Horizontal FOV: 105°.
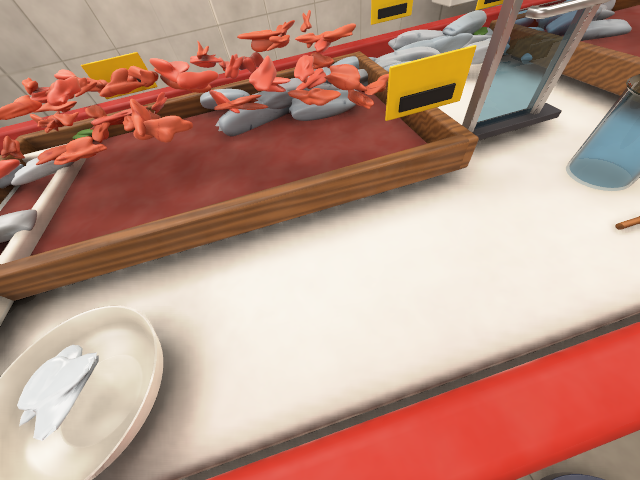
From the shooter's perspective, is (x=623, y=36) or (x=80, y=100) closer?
(x=623, y=36)

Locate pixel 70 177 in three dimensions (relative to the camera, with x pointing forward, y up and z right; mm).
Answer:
(553, 140, -558)

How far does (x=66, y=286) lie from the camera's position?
1.371ft

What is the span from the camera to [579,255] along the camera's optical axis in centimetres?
33.8

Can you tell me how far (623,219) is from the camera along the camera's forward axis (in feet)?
1.191

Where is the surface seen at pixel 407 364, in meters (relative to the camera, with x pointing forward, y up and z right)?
(0.284, -0.143, 0.101)

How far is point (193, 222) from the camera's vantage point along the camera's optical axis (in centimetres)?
36.5

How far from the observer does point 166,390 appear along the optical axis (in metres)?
0.299

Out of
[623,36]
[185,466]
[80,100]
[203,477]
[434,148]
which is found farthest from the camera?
[80,100]

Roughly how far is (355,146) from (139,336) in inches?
18.81

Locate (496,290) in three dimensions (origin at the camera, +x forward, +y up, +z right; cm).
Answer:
(32.3, -6.6, 23.1)

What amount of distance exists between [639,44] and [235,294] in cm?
111.4

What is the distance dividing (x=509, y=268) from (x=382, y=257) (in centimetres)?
16.9

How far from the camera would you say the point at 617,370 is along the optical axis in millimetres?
193

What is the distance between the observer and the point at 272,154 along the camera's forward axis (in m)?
0.522

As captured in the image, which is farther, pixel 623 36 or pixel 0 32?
pixel 0 32

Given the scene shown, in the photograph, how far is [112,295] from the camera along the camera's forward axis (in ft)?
1.295

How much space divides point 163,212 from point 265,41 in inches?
15.66

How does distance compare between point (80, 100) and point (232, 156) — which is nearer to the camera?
point (232, 156)

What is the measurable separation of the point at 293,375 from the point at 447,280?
0.236 m

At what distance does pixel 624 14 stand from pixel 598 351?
3.851ft

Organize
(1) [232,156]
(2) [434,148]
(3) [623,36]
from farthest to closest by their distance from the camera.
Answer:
1. (3) [623,36]
2. (1) [232,156]
3. (2) [434,148]

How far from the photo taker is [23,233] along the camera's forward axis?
42.7 centimetres
